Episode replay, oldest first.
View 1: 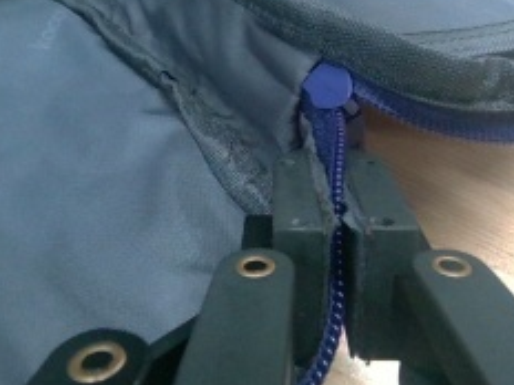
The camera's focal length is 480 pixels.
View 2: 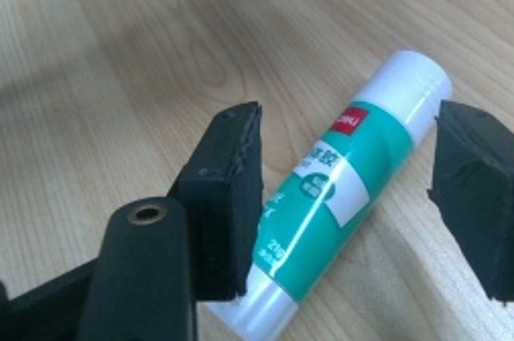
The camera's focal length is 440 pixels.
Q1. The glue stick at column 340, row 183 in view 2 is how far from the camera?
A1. 120 mm.

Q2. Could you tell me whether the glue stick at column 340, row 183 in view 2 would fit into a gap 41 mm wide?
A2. Yep.

